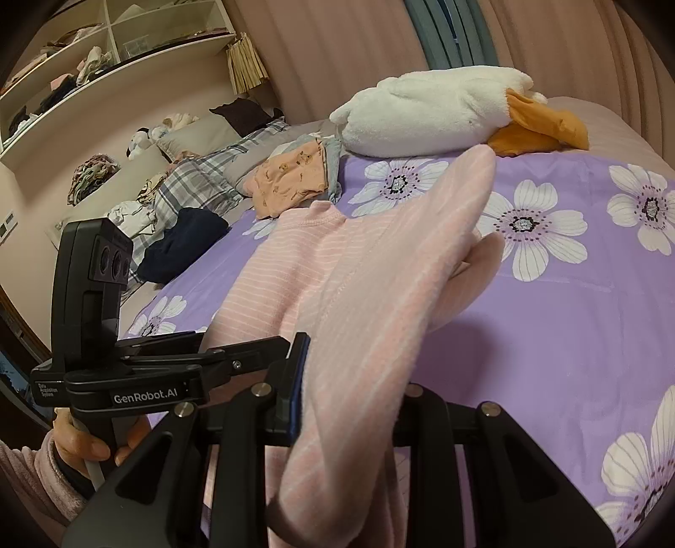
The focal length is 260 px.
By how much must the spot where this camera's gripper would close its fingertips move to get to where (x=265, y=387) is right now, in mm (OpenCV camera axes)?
(-26, 2, -47)

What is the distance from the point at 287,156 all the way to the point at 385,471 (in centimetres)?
74.4

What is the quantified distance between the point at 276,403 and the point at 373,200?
54.4cm

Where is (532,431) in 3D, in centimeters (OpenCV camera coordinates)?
(16.5, 13.3, 14.3)

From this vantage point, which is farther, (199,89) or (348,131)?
(199,89)

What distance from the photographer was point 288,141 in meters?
1.068

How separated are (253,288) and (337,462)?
142 millimetres

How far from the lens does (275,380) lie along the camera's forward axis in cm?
8.8

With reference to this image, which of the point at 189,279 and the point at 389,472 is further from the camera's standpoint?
the point at 189,279

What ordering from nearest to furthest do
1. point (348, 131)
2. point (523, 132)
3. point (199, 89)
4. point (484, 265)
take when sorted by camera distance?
point (484, 265)
point (523, 132)
point (348, 131)
point (199, 89)

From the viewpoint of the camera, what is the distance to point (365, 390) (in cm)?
6.8

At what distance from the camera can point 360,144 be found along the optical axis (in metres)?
0.605

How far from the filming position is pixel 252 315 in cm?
17.3

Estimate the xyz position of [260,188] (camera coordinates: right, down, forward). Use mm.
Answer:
(-230, -260, 715)

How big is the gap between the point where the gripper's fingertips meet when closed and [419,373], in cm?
14.9

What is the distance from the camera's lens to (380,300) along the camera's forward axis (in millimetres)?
87

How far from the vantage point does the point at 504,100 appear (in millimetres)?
313

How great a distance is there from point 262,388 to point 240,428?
0.020m

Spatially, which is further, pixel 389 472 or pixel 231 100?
pixel 231 100

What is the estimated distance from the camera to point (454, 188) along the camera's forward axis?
0.093m

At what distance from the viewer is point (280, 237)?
202 mm

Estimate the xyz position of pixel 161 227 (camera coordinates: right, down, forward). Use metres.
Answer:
(-0.655, -0.179, 0.790)

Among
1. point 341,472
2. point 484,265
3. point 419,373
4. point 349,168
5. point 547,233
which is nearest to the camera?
point 341,472

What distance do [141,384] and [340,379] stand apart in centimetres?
8.7

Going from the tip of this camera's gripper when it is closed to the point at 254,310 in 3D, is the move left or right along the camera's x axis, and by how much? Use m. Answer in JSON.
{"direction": "left", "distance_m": 0.060}

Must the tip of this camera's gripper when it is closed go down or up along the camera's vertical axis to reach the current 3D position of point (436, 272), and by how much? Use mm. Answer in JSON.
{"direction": "up", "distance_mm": 38}

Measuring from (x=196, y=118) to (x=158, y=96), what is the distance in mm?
350
